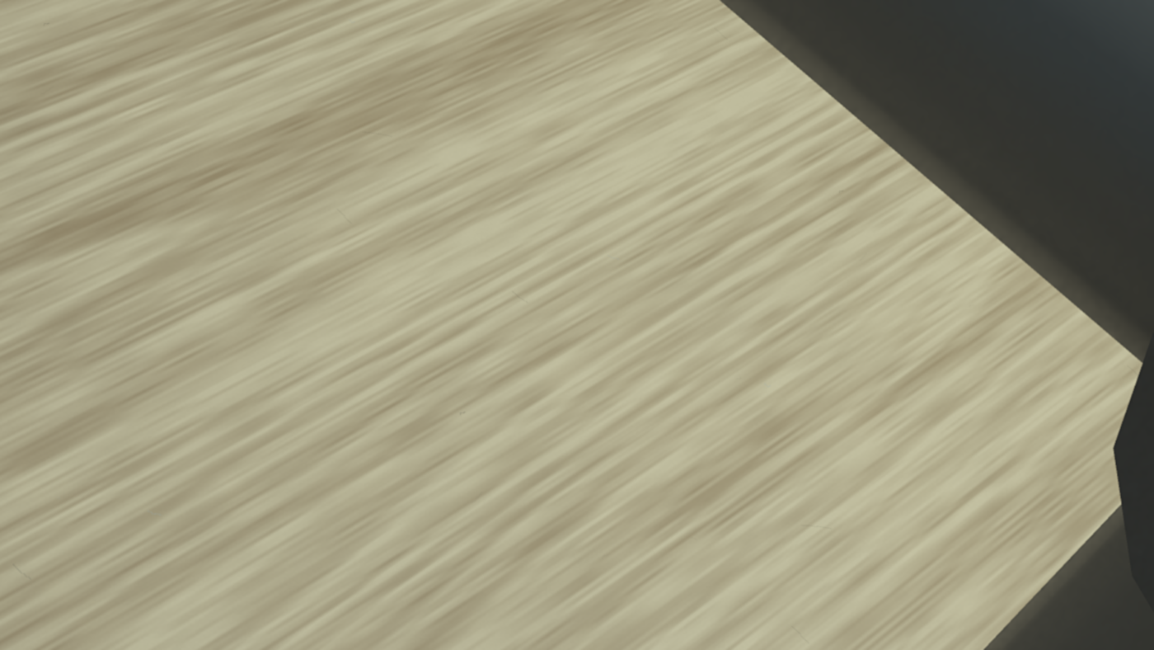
| pixel <1079, 85> z distance from camera | 30.9 cm |
| pixel <1071, 223> camera depth | 31.4 cm |
| est. distance pixel <1071, 223> to pixel <645, 583> | 39.0 cm |
| pixel <196, 591> → pixel <1020, 557> length | 26.0 cm |
| pixel <1020, 557> depth (from camera) | 74.6 cm |
| closer to viewer pixel <1070, 17> vs pixel <196, 591> | pixel <1070, 17> |
| nearer item, pixel <645, 583> vs pixel <949, 203> | pixel <645, 583> |
